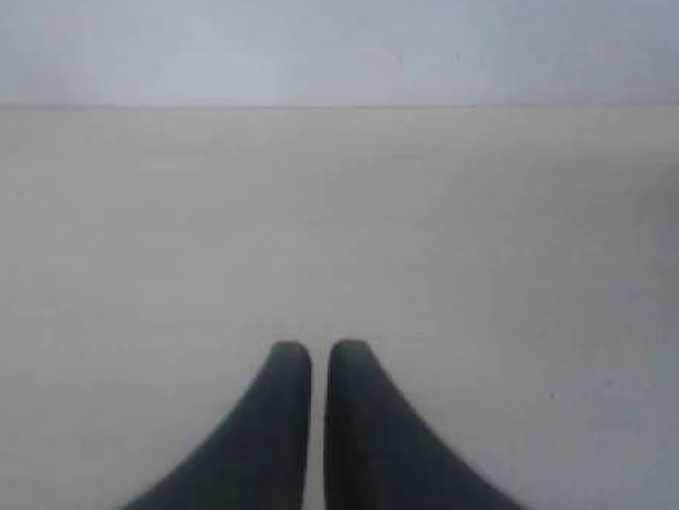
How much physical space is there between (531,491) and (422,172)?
11.73 inches

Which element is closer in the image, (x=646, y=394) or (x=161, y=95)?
(x=646, y=394)

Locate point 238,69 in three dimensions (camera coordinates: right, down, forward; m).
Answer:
(-0.092, -0.167, 0.662)

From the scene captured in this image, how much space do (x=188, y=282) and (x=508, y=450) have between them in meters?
0.217

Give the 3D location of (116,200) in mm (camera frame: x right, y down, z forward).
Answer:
(-165, -40, 545)

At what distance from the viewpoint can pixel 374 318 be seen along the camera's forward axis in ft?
1.420

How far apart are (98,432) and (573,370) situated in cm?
24.4

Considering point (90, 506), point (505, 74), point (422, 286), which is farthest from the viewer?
point (505, 74)

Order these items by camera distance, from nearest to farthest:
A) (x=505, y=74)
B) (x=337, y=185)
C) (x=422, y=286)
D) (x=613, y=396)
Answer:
1. (x=613, y=396)
2. (x=422, y=286)
3. (x=337, y=185)
4. (x=505, y=74)

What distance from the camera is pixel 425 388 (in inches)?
15.20

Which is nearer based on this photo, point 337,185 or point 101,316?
point 101,316

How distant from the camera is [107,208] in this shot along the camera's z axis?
535mm

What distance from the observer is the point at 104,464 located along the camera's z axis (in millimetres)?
346

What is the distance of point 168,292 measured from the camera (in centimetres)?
45.2

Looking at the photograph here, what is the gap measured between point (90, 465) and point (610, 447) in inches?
9.50

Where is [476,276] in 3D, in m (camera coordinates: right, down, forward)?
(0.086, 0.013, 0.467)

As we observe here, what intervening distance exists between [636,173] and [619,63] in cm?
13.9

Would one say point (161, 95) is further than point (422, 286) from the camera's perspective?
Yes

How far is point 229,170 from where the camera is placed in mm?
583

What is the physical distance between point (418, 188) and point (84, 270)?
0.246 m

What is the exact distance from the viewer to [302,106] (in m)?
0.686

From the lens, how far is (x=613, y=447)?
354mm

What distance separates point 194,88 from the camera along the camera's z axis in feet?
2.207
